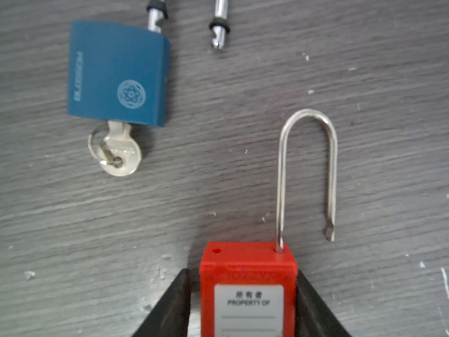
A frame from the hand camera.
Q1. need to line up on the key @ (122, 151), how much each way
A1. Left 2.0 inches; up 2.1 inches.

Q2. Of the blue padlock @ (115, 75) and the red padlock @ (247, 292), which is nearer to your fingertips?
A2. The red padlock.

Q3. How far does the TCP still need to travel forward to reach the level of the key @ (122, 151)?
A3. Approx. 0.7 inches.

